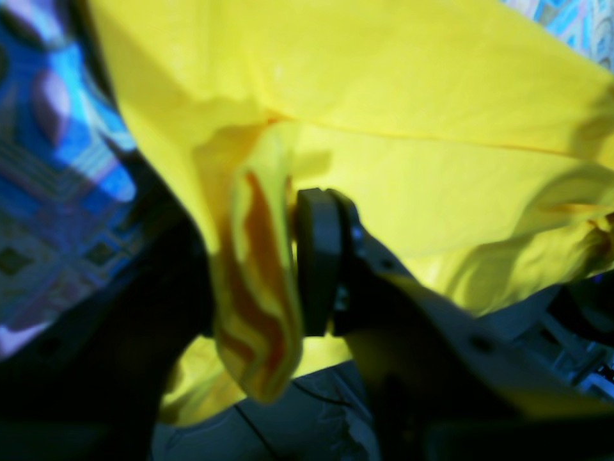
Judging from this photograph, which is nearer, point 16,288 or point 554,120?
point 16,288

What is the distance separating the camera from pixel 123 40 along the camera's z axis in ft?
0.264

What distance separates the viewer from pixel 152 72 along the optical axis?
81mm

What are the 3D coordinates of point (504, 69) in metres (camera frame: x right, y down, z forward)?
(0.080, -0.066, 0.150)

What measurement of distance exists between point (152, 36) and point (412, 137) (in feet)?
0.332

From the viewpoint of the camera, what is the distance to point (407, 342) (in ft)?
0.249

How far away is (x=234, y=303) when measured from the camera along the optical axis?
0.094 meters

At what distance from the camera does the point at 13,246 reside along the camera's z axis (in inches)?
3.38

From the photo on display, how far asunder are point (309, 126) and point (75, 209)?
2.95 inches

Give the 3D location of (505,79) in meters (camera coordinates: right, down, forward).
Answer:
(0.083, -0.063, 0.154)

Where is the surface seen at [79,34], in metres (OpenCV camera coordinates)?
(-0.053, -0.045, 0.076)

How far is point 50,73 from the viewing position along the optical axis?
7.6cm

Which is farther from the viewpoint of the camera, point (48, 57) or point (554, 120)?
point (554, 120)

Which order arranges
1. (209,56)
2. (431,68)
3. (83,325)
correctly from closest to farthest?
1. (83,325)
2. (209,56)
3. (431,68)

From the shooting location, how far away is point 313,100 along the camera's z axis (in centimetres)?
11.2

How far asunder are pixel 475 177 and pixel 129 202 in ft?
0.496

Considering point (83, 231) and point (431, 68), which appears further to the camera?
point (431, 68)

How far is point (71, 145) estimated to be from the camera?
0.276ft

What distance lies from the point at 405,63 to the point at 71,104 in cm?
10.4

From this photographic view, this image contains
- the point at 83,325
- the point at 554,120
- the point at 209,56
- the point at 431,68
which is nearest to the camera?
the point at 83,325

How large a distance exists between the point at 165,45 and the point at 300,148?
0.050 meters

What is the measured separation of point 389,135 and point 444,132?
30mm

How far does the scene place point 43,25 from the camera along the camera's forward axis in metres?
0.071
